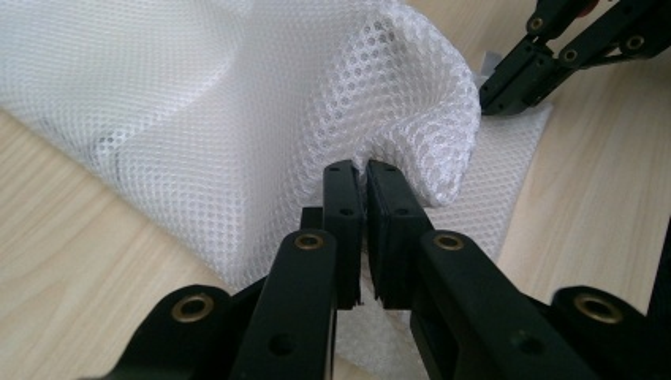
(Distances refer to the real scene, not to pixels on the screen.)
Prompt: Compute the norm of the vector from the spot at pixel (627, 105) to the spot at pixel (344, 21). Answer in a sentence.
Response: The actual distance between the spot at pixel (627, 105) and the spot at pixel (344, 21) is close to 190 mm.

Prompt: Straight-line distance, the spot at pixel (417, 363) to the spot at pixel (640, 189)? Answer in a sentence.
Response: The spot at pixel (417, 363) and the spot at pixel (640, 189) sit about 158 mm from each other.

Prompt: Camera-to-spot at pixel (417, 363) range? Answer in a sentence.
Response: From the lens, the spot at pixel (417, 363) is about 132 mm away.

